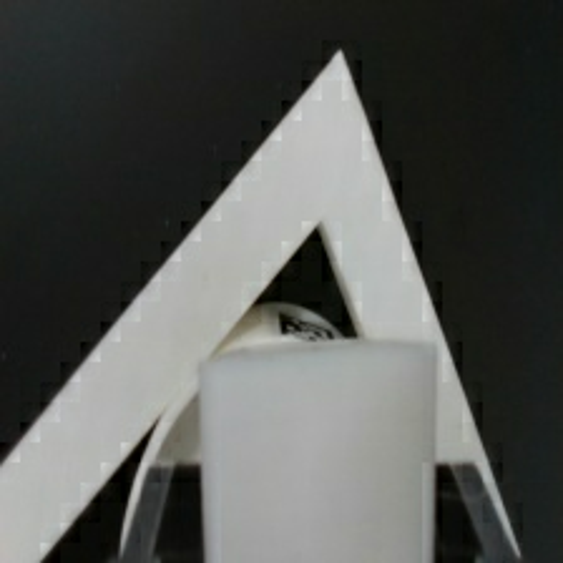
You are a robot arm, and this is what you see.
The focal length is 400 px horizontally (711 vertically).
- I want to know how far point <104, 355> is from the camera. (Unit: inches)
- 4.6 inches
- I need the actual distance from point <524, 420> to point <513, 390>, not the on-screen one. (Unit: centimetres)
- 0.9 centimetres
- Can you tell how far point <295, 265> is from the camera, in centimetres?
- 14.6 centimetres
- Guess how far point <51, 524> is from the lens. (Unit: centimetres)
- 12.0 centimetres
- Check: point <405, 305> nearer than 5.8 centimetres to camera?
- no
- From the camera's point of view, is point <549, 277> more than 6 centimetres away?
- yes
